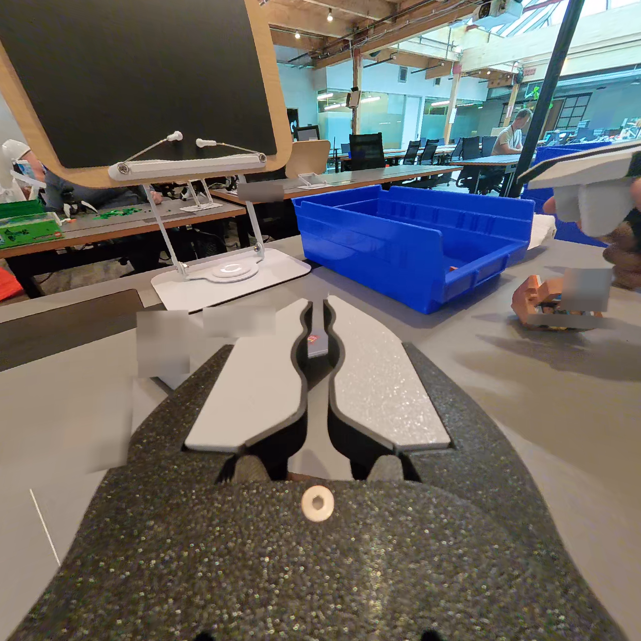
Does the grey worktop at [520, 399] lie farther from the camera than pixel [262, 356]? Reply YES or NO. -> YES
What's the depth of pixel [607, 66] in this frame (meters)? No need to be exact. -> 4.62 m
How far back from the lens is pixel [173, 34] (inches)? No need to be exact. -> 13 in
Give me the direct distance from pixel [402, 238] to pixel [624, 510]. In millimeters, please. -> 255 mm
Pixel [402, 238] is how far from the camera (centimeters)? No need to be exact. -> 29 cm
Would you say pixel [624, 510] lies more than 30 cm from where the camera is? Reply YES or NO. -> NO
